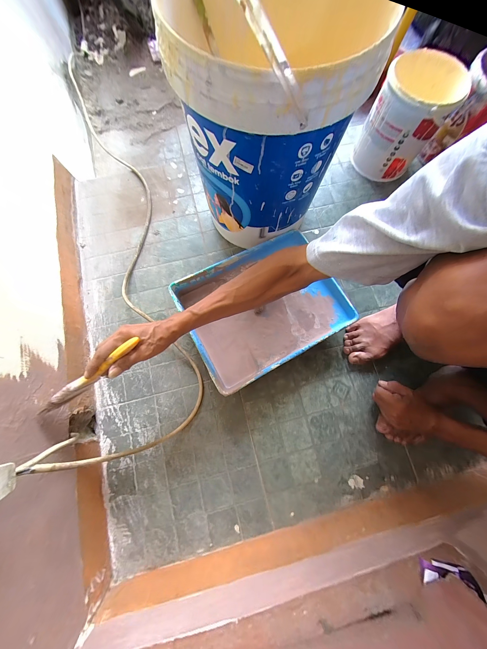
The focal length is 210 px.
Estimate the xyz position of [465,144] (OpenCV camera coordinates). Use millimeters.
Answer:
(173, -140, 167)

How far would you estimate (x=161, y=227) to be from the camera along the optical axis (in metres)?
0.613

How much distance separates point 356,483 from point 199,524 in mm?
351

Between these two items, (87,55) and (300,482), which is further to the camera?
(87,55)

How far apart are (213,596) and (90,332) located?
577 millimetres

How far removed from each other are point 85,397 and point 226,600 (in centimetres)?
44.9

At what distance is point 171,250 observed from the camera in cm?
59.7

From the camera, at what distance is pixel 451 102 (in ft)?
1.628

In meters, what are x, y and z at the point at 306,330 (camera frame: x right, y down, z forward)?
(0.150, 0.015, 0.511)

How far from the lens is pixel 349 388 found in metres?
0.516

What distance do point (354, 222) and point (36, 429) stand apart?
0.568m

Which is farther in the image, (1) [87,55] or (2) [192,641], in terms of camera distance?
(1) [87,55]

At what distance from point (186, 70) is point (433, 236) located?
13.32 inches

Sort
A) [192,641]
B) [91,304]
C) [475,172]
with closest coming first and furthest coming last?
1. [475,172]
2. [192,641]
3. [91,304]

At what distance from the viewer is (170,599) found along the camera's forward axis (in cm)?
36.4

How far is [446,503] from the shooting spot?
41.9 centimetres

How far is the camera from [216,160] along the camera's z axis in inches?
14.25

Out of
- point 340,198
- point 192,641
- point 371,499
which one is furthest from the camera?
point 340,198

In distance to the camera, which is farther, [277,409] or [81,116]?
[81,116]

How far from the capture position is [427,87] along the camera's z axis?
0.545m

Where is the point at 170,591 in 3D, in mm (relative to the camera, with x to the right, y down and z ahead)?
(-130, 473, 378)

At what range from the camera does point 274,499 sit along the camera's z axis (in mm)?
462

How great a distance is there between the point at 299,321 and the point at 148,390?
1.314 ft
